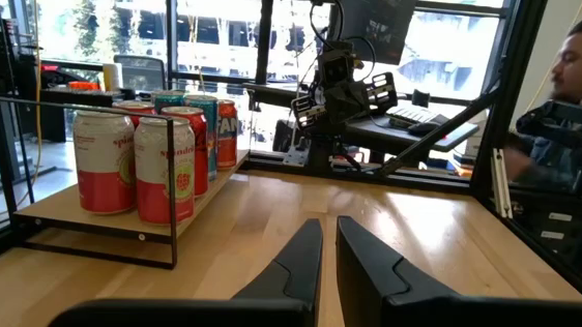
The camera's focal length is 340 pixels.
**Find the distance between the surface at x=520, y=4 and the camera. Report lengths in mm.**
Roughly 667 mm.

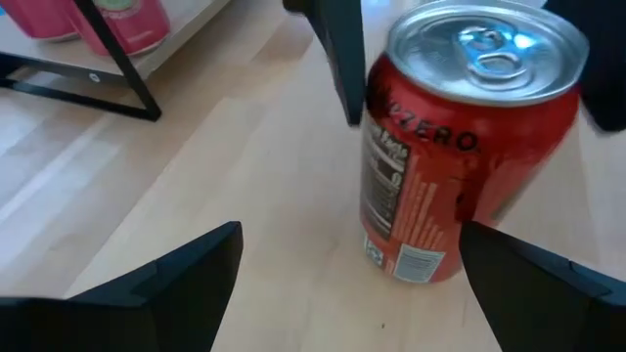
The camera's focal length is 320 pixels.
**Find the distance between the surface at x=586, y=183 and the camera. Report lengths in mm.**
Roughly 204 mm.

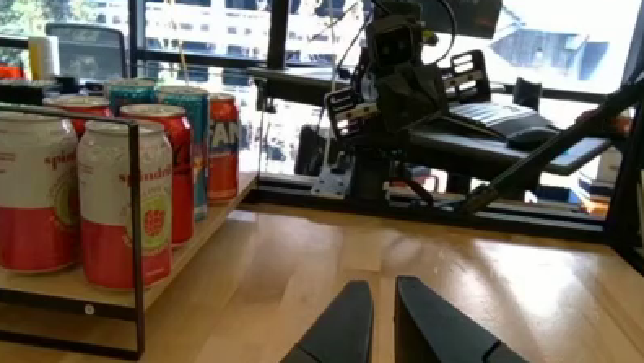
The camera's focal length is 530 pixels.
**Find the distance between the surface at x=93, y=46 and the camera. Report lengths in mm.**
Roughly 2955 mm.

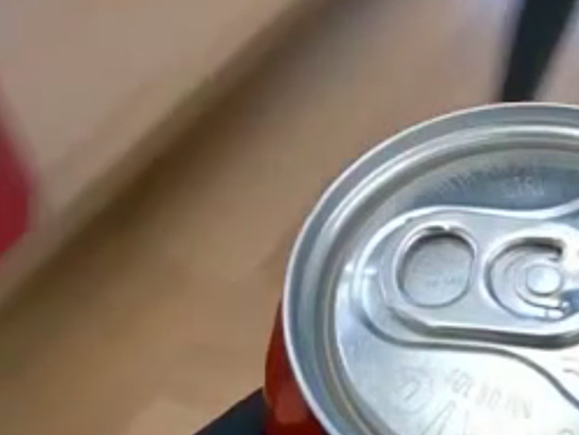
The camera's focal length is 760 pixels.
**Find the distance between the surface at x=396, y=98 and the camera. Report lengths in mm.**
Roughly 337 mm.

